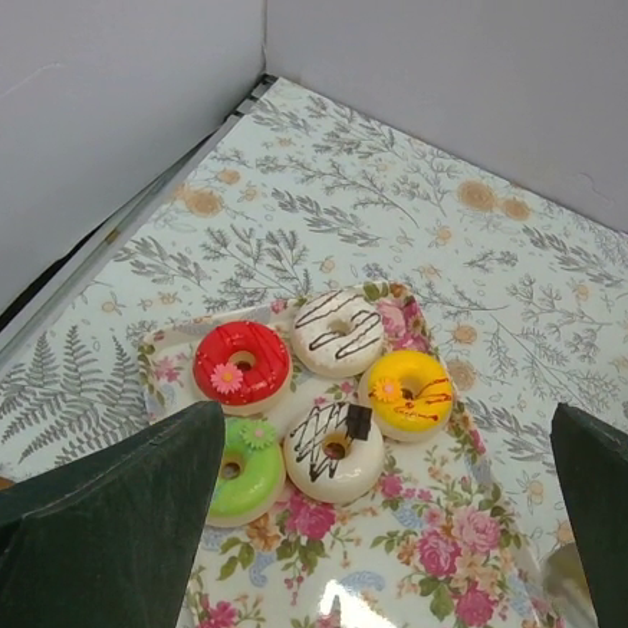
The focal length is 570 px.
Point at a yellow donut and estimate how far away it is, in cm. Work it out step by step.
Position in the image: (407, 387)
Edges: (382, 357), (436, 432)
Size in the image = √((436 − 382)² + (432 − 357)²) = 92 px
Real size ≈ 6.5 cm
Distance from the camera = focal length × real size ÷ size in the image = 570 × 6.5 ÷ 92 = 40.3 cm
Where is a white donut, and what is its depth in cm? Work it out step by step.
Position in the image: (336, 338)
Edges: (292, 334), (382, 334)
Size in the image = 382 − 292 = 90 px
Real size ≈ 6.6 cm
Distance from the camera = focal length × real size ÷ size in the image = 570 × 6.6 ÷ 90 = 41.8 cm
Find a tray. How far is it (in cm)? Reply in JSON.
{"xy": [407, 585], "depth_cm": 36.4}
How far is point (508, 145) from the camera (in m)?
0.544
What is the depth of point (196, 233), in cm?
46.6
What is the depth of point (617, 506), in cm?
10.8
